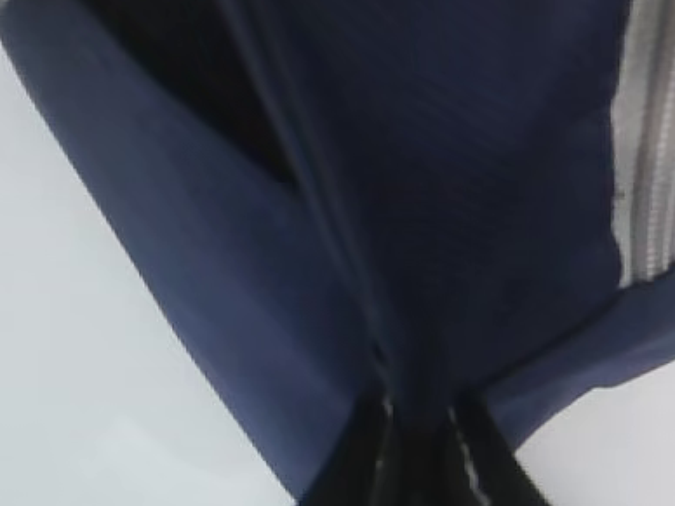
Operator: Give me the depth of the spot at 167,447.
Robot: About 27.0cm
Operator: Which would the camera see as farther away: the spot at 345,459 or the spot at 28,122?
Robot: The spot at 28,122
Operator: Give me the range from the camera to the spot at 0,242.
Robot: About 28.5cm
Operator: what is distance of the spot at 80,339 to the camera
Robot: About 27.8cm
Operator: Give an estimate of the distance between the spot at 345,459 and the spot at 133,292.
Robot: About 19.3cm
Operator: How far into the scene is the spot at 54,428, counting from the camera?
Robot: About 27.4cm
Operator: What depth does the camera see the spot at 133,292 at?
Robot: About 27.9cm
